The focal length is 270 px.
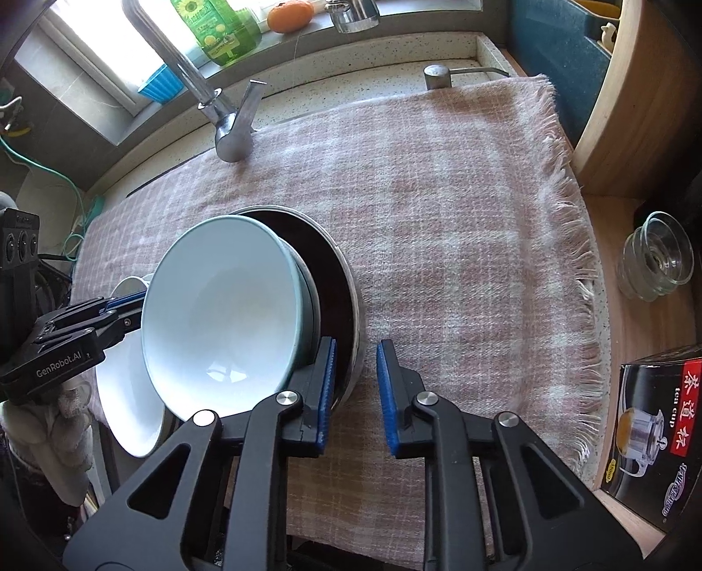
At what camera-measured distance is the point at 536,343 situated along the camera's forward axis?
0.157 meters

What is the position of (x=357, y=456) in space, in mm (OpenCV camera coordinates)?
(3, 127, 163)

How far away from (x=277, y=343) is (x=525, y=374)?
164 millimetres

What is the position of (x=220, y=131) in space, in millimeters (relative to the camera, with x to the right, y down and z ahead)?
(-149, -164, 245)

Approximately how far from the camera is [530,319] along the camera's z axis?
162 millimetres

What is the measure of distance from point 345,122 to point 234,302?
0.714 feet

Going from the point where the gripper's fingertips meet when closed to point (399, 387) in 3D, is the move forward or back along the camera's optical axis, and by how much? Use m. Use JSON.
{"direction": "back", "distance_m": 0.042}

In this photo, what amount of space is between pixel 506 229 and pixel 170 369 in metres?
0.239

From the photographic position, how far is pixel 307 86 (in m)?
0.344

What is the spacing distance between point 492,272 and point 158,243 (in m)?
0.374

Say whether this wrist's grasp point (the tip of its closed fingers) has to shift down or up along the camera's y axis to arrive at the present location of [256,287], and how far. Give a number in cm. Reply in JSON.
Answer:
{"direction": "up", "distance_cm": 3.2}

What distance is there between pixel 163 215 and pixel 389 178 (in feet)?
1.004

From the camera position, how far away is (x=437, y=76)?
0.683ft

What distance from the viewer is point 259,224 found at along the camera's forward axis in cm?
12.1

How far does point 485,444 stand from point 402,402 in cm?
3.0

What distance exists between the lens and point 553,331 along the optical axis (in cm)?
15.4

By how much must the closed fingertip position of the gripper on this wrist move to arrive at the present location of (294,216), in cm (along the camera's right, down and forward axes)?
(-3.3, -7.1, 1.5)

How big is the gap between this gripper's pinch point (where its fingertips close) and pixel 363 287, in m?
0.072

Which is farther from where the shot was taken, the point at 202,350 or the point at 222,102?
the point at 222,102

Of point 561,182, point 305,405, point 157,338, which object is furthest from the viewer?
point 561,182

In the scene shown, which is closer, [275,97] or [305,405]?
[305,405]

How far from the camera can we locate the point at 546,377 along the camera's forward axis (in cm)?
14.8

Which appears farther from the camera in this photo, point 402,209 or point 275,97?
point 275,97

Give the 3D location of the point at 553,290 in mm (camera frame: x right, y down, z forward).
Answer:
(148, 9, 159)

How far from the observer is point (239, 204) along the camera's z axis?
25.7cm

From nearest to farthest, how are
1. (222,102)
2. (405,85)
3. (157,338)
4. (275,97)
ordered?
1. (157,338)
2. (222,102)
3. (405,85)
4. (275,97)

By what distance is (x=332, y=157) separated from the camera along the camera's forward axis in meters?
0.238
